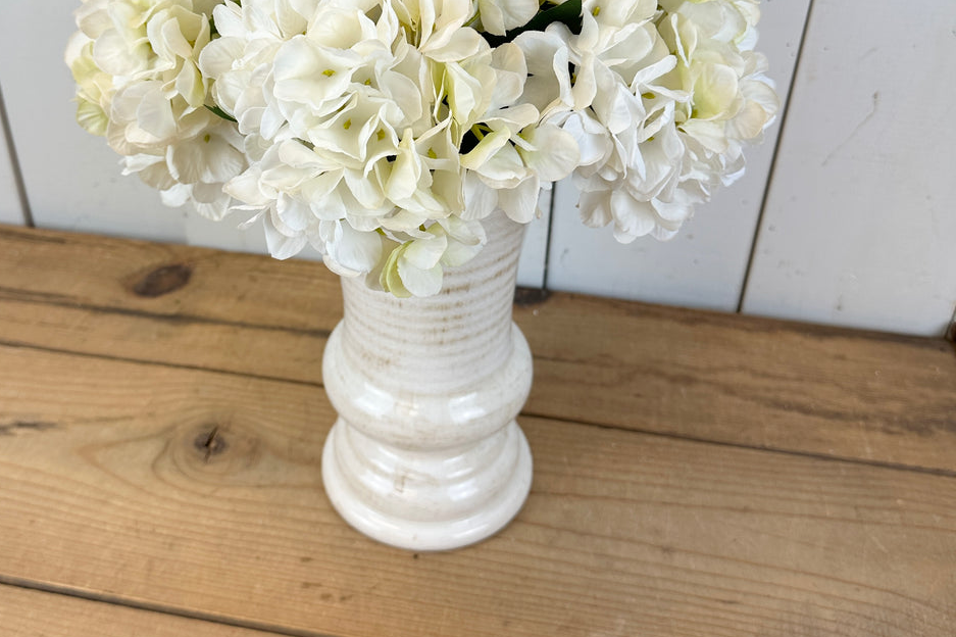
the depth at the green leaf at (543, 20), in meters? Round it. approx. 0.63 m
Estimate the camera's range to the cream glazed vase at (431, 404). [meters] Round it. approx. 0.74 m
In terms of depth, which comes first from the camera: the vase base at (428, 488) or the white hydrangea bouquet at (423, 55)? the white hydrangea bouquet
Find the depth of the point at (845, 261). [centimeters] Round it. approx. 94 cm
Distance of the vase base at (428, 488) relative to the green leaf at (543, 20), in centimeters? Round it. approx. 29 cm
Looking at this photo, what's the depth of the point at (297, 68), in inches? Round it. approx. 23 in
